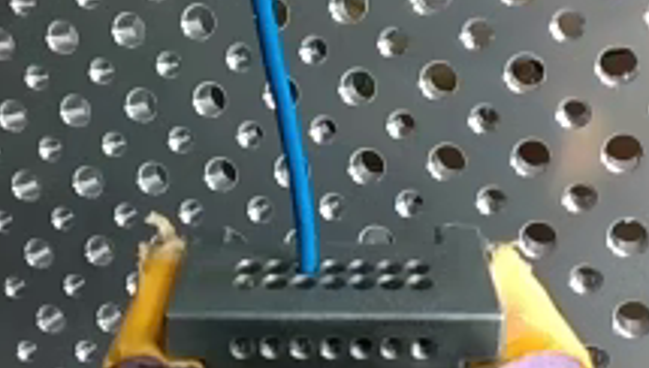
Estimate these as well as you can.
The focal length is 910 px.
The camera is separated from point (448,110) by 217 millimetres.
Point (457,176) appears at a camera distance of 220 millimetres.
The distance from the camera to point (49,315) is 268 millimetres.
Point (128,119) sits 242 millimetres from the camera.
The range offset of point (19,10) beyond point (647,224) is 34 millimetres.
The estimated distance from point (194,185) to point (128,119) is 25 millimetres.
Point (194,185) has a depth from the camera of 241 millimetres.
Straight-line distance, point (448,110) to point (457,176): 16 millimetres.
